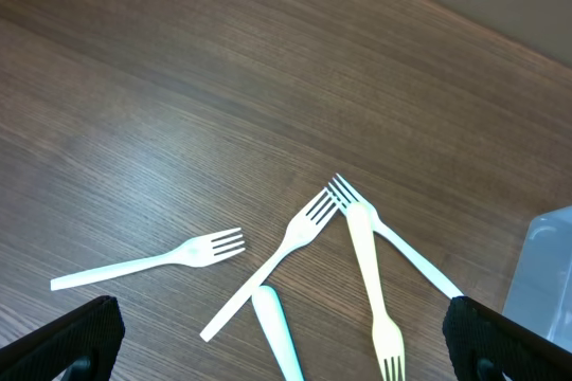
(1) Is the angled fork at pixel <202, 252> less than 9 cm away from the gripper tips or not? Format: JSON
Solution: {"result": false}
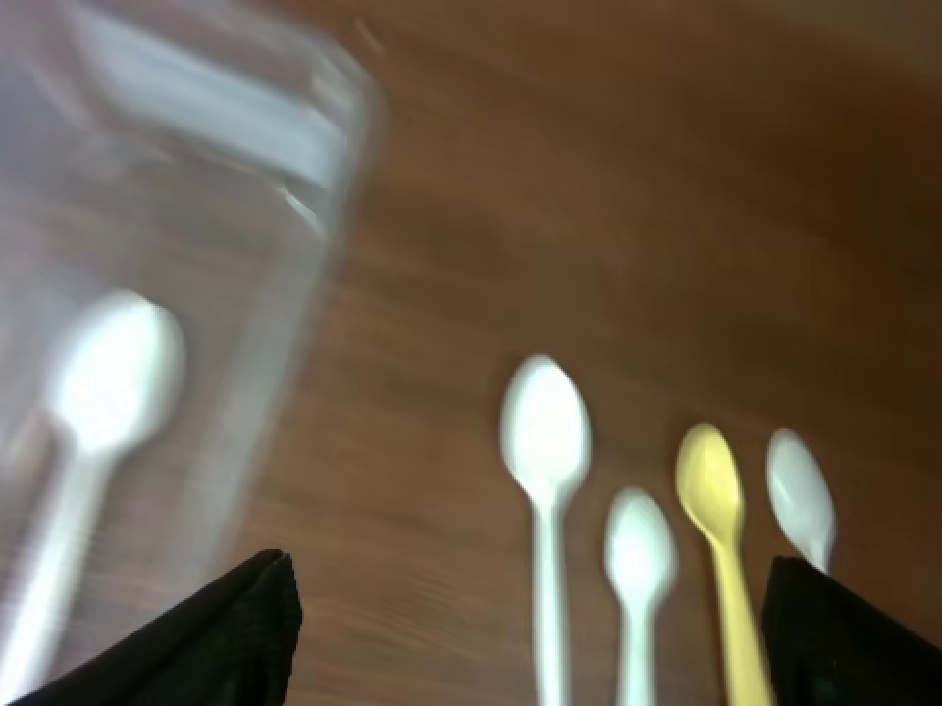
(2) Is the spoon at pixel <114, 371> less than 50 cm away from the gripper tips or not? Format: JSON
Solution: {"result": true}
